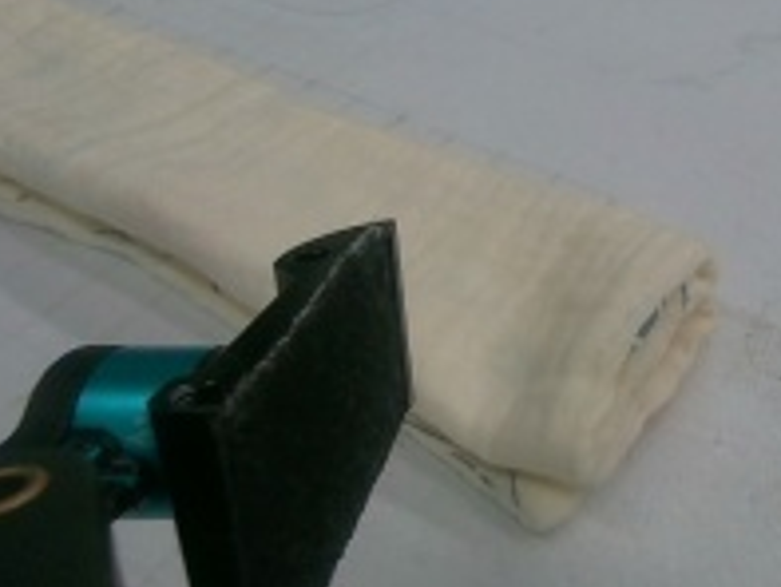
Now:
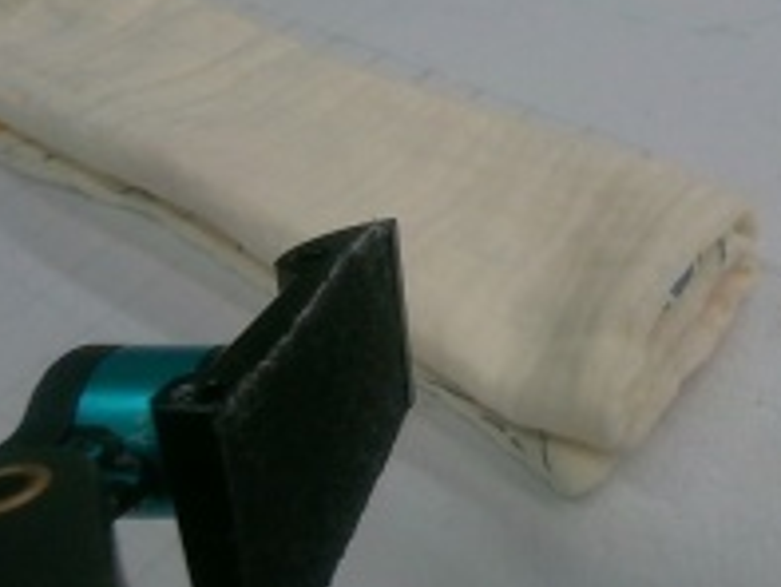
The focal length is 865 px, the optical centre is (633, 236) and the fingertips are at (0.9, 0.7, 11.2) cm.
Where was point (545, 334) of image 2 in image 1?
[519, 376]
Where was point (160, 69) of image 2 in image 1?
[140, 113]
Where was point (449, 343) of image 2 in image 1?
[426, 385]
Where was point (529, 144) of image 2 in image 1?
[500, 190]
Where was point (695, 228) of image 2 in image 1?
[661, 271]
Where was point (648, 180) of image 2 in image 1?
[615, 226]
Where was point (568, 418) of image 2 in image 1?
[540, 456]
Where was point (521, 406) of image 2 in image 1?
[495, 446]
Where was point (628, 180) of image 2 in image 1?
[596, 226]
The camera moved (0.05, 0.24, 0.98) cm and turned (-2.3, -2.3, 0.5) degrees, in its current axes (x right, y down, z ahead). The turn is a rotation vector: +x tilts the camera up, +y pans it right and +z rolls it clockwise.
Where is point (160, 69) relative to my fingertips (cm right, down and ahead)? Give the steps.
Match in image 1: (140, 113)
Lens distortion: small
With the camera's turn undone = (140, 113) rotated by (2.3, 2.3, -0.5) degrees = (181, 85)
Shift in x = 181 - 160 = 21 px
Pixels from centre = 181 - 633 = -452 px
Depth = (focal length * move right - pixels from centre * move ahead) / shift = (865 * 0.05 - (-452) * 0.98) / 21 = (43.25 - (-442.96)) / 21 = 486.21 / 21 = 23.2 cm
Right of the camera = (x - centre x) * depth / focal length = (160 - 633) * 23.2 / 865 = -12.7 cm
Down from the camera = (y - centre y) * depth / focal length = (69 - 236) * 23.2 / 865 = -4.5 cm
From the fingertips = (right, down, depth) - fingertips = (-12.7, -4.5, 23.2) - (0.9, 0.7, 11.2) = (-13.6, -5.2, 12.0) cm
Would closing now pinch that exact spot? no
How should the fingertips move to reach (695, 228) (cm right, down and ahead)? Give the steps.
Match in image 1: (661, 271)
Lens distortion: small
With the camera's turn undone = (661, 271) rotated by (2.3, 2.3, -0.5) degrees = (696, 236)
Shift in y = 236 - 228 = 8 px, too small to triangulate
Estimated depth: about 17.5 cm
Right of the camera = (x - centre x) * depth / focal length = (695 - 633) * 17.5 / 865 = 1.3 cm
Down from the camera = (y - centre y) * depth / focal length = (228 - 236) * 17.5 / 865 = -0.2 cm
From the fingertips = (right, down, depth) - fingertips = (1.3, -0.2, 17.5) - (0.9, 0.7, 11.2) = (0.4, -0.9, 6.3) cm
Would closing now pinch that exact spot? no
